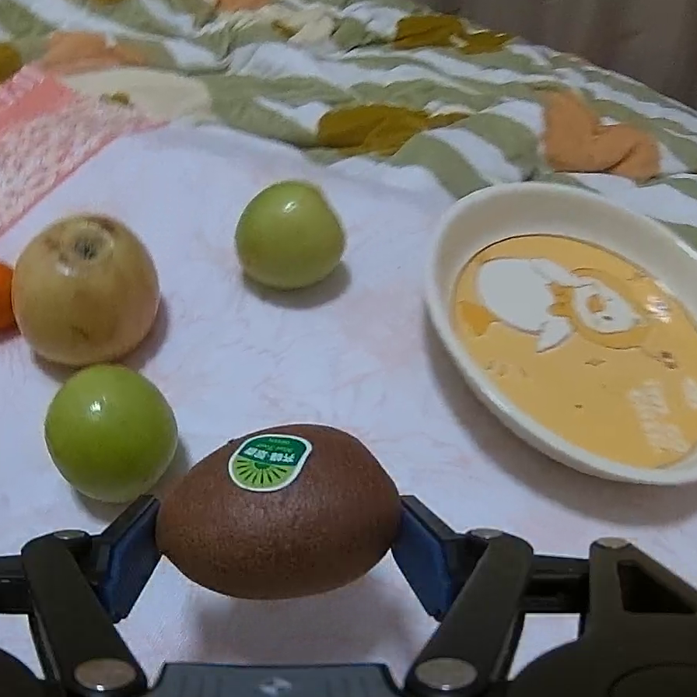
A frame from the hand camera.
### To place the brown kiwi at the cream plate at (604, 341), which direction across the image would it travel, left or right? Answer in JSON.
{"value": "right"}

### With respect to the camera, is the cream plate at (604, 341) moved farther or closer when it's brought to the green sticker? Answer in JSON.
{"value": "closer"}

### To get to the cream plate at (604, 341), what vertical direction in the photo does the green sticker need to move in? Answer in JSON.
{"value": "up"}

### Is the green sticker too wide relative to a 38 mm gripper opening? Answer in JSON.
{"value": false}

